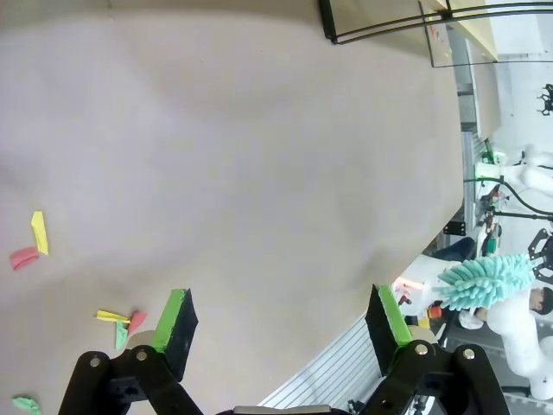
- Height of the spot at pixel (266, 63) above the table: 0.0 centimeters
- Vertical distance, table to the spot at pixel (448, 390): 21.9 centimeters
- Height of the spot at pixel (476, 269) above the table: 14.5 centimeters
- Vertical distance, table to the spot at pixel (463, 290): 13.2 centimeters
